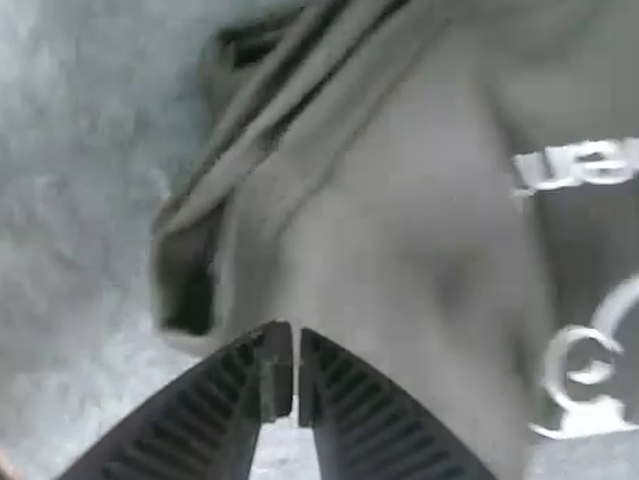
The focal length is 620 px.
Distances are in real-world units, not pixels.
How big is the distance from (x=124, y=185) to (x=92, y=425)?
98mm

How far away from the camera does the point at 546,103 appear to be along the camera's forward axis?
17.0cm

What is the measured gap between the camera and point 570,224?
0.609ft

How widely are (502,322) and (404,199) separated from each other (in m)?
0.053

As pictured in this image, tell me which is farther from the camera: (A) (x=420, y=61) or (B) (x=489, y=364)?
(B) (x=489, y=364)

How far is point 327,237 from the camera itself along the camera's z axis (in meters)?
0.186

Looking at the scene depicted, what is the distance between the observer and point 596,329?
0.651 feet

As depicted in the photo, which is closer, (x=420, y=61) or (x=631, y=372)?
(x=420, y=61)

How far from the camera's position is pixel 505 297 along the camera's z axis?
0.193 metres

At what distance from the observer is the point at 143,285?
0.672 ft

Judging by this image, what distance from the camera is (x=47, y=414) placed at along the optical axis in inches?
9.06

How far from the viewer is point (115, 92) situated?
0.176 meters

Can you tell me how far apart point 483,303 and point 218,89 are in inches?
4.01

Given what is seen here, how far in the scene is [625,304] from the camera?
0.194 meters

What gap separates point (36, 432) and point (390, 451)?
0.185 metres

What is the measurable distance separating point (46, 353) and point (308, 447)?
0.099 m

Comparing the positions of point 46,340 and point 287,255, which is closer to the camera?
point 287,255

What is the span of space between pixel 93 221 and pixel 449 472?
14.3 centimetres

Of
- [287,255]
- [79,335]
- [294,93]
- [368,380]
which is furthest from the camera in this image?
[79,335]

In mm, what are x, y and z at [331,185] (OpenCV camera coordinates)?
(4, -16, 179)

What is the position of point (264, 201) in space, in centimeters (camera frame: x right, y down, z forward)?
(-1.6, -1.1, 17.9)

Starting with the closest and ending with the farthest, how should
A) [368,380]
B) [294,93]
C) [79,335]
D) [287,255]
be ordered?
[368,380]
[294,93]
[287,255]
[79,335]

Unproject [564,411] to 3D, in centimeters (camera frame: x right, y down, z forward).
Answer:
(8.3, 5.8, 21.1)
